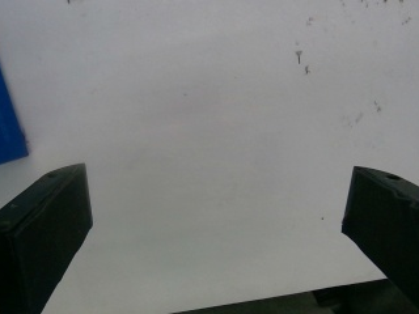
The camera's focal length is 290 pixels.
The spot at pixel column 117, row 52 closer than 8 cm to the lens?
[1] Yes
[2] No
2
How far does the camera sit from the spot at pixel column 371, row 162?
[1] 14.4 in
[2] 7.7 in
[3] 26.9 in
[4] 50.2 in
2
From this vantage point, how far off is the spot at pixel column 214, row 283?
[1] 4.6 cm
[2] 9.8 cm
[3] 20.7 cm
3
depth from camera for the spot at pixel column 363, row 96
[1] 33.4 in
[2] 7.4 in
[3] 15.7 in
2
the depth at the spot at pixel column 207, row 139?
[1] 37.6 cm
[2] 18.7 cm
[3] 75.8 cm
2
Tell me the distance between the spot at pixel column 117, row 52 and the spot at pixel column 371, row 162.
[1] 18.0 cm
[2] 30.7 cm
1
